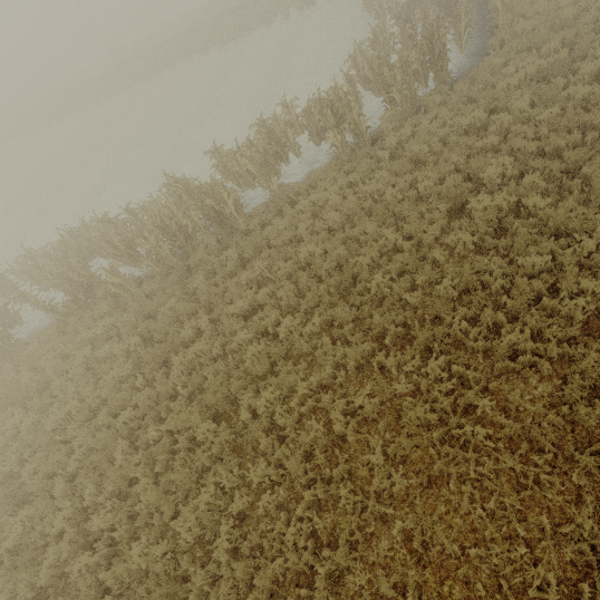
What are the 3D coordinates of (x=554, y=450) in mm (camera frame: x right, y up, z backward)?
(4056, -2371, -5511)

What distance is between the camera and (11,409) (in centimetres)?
1201

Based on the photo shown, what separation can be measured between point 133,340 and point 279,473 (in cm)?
647

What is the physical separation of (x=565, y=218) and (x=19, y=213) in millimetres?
32046

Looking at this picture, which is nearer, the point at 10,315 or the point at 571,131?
the point at 571,131

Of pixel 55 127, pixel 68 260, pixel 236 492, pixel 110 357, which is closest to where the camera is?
pixel 236 492

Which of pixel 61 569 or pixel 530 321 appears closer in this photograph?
pixel 530 321

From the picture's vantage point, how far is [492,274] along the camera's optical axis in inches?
304

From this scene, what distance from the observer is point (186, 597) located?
22.9 feet

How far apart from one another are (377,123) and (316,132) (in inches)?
93.5

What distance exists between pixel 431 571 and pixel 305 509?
2287 millimetres

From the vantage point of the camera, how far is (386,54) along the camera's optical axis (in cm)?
1480

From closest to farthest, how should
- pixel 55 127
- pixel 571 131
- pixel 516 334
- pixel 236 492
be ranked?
pixel 516 334 < pixel 236 492 < pixel 571 131 < pixel 55 127

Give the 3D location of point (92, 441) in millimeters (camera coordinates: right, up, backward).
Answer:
(-5333, -3621, -9769)

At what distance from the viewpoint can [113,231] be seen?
13.7 m

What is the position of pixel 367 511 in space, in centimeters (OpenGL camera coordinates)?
(121, -371, -639)

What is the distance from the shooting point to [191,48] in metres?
30.8

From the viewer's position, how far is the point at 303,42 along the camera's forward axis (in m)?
22.2

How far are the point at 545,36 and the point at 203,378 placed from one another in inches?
609

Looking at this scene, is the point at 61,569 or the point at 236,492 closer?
the point at 236,492

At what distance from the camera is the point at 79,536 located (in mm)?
8389
